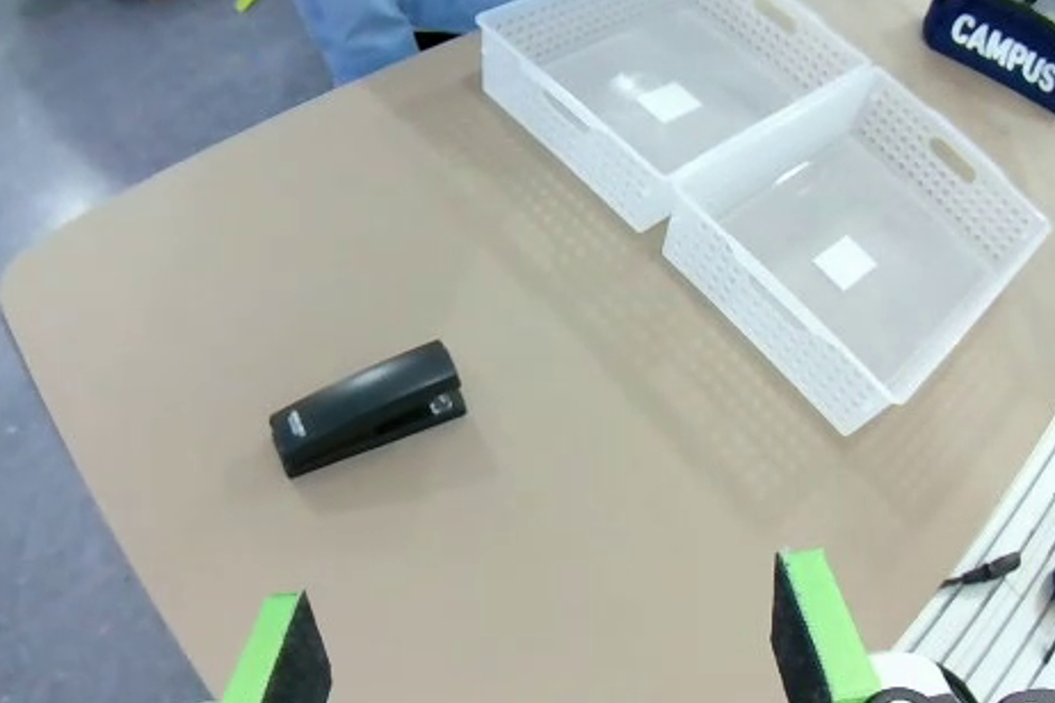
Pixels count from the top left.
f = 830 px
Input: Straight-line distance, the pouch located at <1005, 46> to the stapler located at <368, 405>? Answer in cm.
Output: 82.9 centimeters.
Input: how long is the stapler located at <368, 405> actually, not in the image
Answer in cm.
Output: 11.4 centimeters.
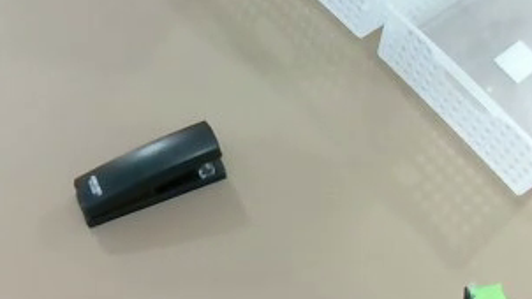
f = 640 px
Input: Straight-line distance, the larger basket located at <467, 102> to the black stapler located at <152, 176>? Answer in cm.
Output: 27.4 centimeters.
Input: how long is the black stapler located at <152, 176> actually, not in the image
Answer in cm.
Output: 11.4 centimeters.
